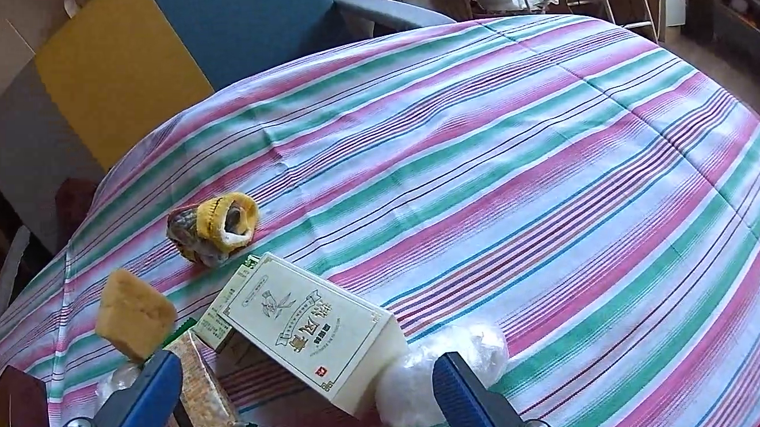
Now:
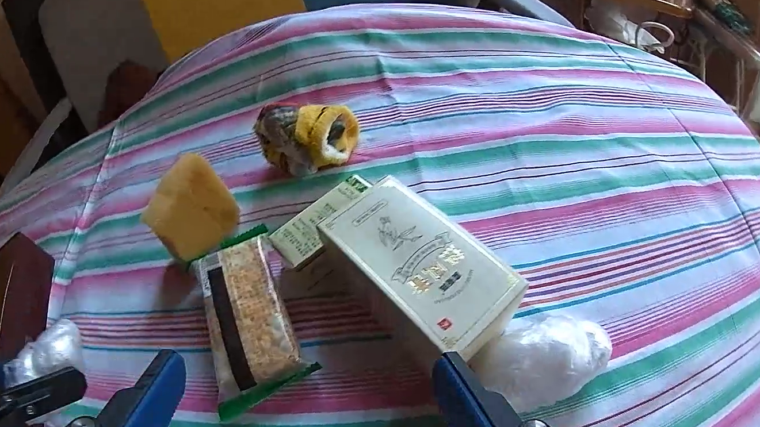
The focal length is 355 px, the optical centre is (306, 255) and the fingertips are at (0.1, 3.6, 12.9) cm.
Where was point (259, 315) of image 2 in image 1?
[198, 395]
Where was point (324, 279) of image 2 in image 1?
[247, 352]
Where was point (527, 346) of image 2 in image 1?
[410, 368]
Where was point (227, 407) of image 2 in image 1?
out of view
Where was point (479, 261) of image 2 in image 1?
[345, 308]
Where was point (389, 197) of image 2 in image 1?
[269, 273]
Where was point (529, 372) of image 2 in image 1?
[419, 390]
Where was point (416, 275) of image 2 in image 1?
[295, 336]
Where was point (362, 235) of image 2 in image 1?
[250, 312]
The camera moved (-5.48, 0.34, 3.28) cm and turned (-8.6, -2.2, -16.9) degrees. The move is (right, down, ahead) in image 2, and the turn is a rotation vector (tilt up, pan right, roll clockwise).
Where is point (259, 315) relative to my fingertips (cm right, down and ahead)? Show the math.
Match in image 1: (198, 395)
Lens distortion: too large to triangulate
Depth ≈ 18.9 cm
Right of the camera = (x − centre x) × depth ÷ focal length = (259 − 306) × 18.9 ÷ 355 = -2.5 cm
Down from the camera = (y − centre y) × depth ÷ focal length = (315 − 255) × 18.9 ÷ 355 = 3.2 cm
From the fingertips = (right, down, depth) − fingertips = (-2.5, 3.2, 18.9) − (0.1, 3.6, 12.9) = (-2.6, -0.4, 6.0) cm
Between the fingers? no
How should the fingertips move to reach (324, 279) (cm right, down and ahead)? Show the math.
Match in image 1: (247, 352)
Lens distortion: small
Corrected for the turn = (247, 352) rotated by (8.6, 2.2, 16.9) degrees = (245, 278)
Parallax in x = 245 − 324 = -79 px
Pixels from centre = 245 − 306 = -61 px
Depth = (focal length × move right − pixels from centre × move ahead) ÷ parallax = (355 × (-5.48) − (-61) × 3.28) ÷ (-79) = (-1945.4 − (-200.08)) ÷ (-79) = -1745.32 ÷ (-79) = 22.1 cm
Right of the camera = (x − centre x) × depth ÷ focal length = (324 − 306) × 22.1 ÷ 355 = 1.1 cm
Down from the camera = (y − centre y) × depth ÷ focal length = (279 − 255) × 22.1 ÷ 355 = 1.5 cm
From the fingertips = (right, down, depth) − fingertips = (1.1, 1.5, 22.1) − (0.1, 3.6, 12.9) = (1.0, -2.1, 9.2) cm
Between the fingers? no
